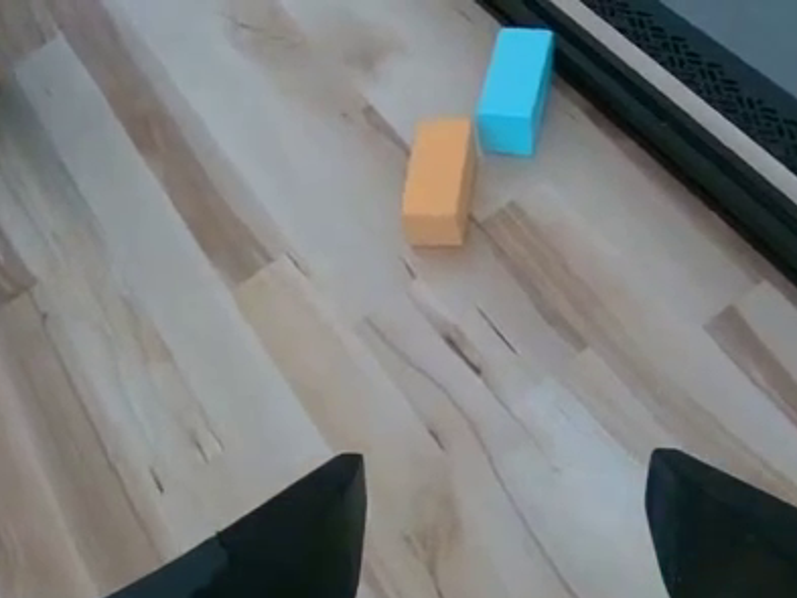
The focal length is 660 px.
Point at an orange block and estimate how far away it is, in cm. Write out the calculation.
Location: (441, 169)
Endpoints: (431, 245), (447, 119)
Size in the image = √((447 − 431)² + (245 − 119)²) = 127 px
True size ≈ 6.8 cm
Distance from the camera = focal length × true size ÷ size in the image = 660 × 6.8 ÷ 127 = 35.3 cm
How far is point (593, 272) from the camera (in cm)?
33.5
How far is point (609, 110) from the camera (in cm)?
36.4
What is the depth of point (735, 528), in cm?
7.8
